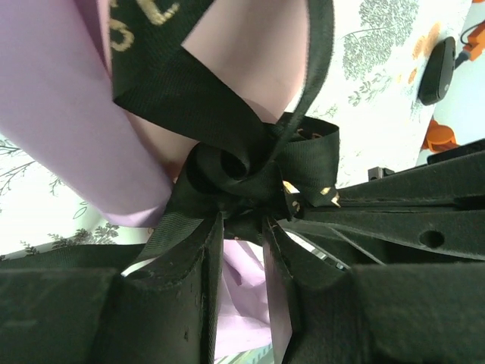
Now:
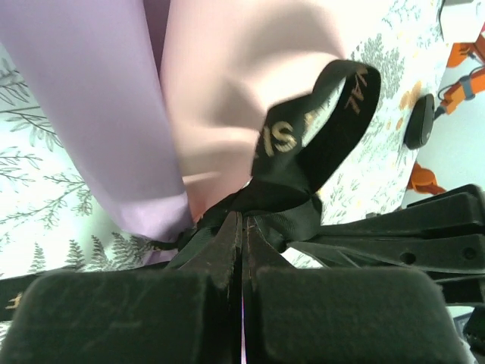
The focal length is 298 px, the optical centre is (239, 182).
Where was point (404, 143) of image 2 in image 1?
[418, 98]
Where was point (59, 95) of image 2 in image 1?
out of view
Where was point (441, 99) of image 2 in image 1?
[464, 43]
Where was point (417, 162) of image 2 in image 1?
[433, 119]
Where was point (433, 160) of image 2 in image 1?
[452, 115]
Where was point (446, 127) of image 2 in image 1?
[469, 76]
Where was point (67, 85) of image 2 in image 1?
out of view
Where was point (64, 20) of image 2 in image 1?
out of view
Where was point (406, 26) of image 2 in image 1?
out of view
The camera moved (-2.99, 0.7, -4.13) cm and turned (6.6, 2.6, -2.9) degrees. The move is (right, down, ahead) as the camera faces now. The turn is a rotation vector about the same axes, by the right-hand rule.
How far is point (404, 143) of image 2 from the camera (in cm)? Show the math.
Same point in image 1: (418, 98)
Lens distortion: small
Corrected for the turn = (418, 98) rotated by (-6.6, -2.6, 2.9) degrees = (399, 144)
Disparity in x = 399 - 404 = -5 px, too small to triangulate
Estimated depth: about 53.4 cm
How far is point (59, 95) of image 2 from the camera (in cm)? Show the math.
Same point in image 1: out of view, so can't triangulate
Estimated depth: about 12.7 cm
